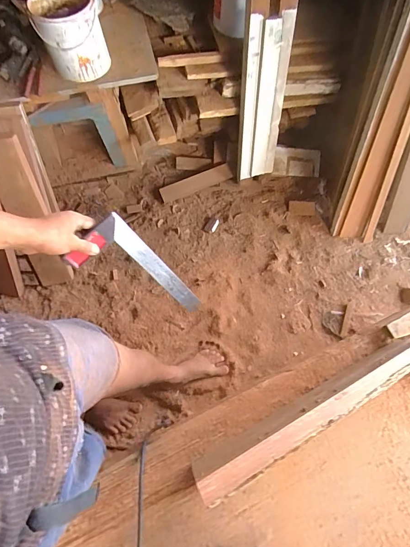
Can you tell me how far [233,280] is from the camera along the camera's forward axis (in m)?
1.443

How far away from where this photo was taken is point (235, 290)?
1.424 meters

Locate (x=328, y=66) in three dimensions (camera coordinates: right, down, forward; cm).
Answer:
(47.2, -79.1, 128.6)

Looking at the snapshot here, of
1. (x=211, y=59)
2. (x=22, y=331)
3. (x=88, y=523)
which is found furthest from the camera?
(x=211, y=59)

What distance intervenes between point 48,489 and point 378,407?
1.991 ft

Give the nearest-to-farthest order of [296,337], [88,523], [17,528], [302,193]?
[17,528] < [88,523] < [296,337] < [302,193]

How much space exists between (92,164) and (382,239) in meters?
1.290

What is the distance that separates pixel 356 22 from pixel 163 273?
1.155 m

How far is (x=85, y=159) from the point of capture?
152.0 centimetres

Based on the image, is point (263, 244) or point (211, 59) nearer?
point (211, 59)

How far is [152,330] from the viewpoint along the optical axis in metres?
1.379

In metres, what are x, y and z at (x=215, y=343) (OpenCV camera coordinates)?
(0.041, 0.265, 1.379)

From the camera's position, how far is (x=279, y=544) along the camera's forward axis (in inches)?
25.46

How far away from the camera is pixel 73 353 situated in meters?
0.610

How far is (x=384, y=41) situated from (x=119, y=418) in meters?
1.491

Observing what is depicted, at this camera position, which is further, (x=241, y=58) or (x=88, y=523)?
(x=241, y=58)

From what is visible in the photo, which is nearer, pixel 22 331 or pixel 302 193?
pixel 22 331

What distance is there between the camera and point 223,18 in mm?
1185

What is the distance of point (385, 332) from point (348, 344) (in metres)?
0.085

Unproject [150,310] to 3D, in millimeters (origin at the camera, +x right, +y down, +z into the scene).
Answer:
(-210, 139, 1389)

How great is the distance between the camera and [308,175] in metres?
1.594

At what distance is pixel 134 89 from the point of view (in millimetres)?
1163

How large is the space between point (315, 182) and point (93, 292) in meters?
1.072
